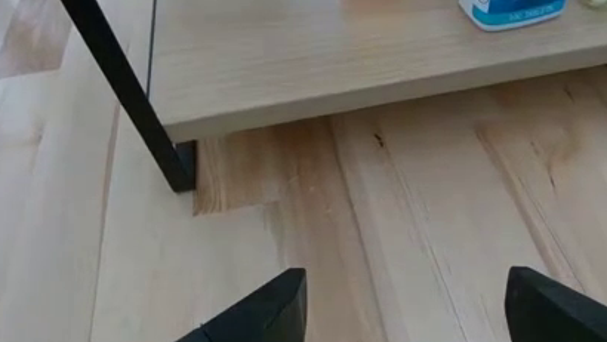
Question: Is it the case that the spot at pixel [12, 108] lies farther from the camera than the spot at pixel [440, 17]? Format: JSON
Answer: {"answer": true}

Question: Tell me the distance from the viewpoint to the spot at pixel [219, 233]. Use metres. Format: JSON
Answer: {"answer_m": 0.241}

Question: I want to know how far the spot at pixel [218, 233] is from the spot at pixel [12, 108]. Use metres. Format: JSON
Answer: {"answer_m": 0.174}

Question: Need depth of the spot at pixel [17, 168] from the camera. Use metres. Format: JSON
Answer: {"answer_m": 0.290}

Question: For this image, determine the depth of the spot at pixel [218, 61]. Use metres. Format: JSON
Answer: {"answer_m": 0.255}

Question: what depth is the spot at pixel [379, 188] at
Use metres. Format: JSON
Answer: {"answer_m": 0.245}

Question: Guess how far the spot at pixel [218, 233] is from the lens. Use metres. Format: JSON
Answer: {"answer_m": 0.241}

